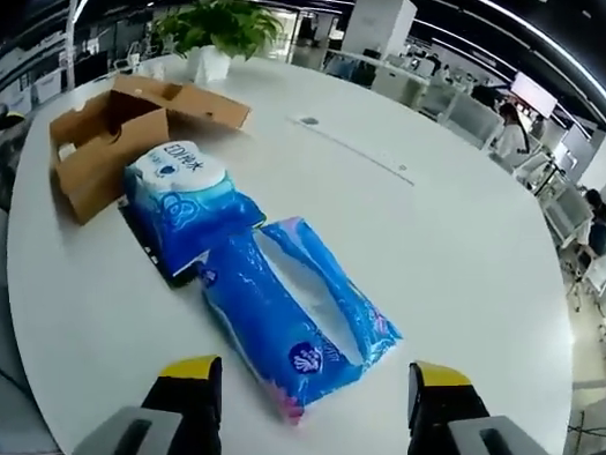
To fit around the blue tissue pack at pixel (x=275, y=285), the fingers should spread 83mm.
The camera sees the blue tissue pack at pixel (x=275, y=285) at a depth of 143mm.
From the pale tissue pack at pixel (x=185, y=200) to the blue tissue pack at pixel (x=275, y=285) it is 99mm.
Along the camera's viewing axis, the pale tissue pack at pixel (x=185, y=200) is 165mm out.
